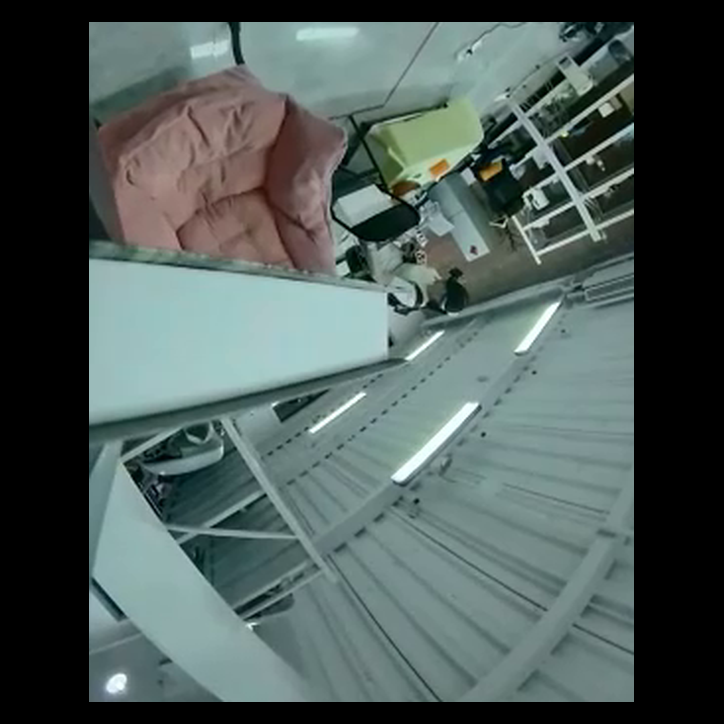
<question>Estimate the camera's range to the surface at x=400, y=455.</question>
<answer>3.94 metres</answer>
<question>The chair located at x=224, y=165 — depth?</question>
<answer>0.68 metres</answer>
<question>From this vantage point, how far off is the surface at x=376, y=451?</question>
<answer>4.33 metres</answer>
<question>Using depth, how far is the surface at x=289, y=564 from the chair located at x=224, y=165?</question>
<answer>1.69 metres</answer>
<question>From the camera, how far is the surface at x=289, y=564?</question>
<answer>1.31 metres</answer>
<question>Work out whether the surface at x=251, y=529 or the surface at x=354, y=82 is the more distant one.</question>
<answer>the surface at x=251, y=529</answer>
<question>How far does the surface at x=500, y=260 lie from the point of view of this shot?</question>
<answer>5.14 metres</answer>
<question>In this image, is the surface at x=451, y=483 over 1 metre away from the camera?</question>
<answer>yes</answer>
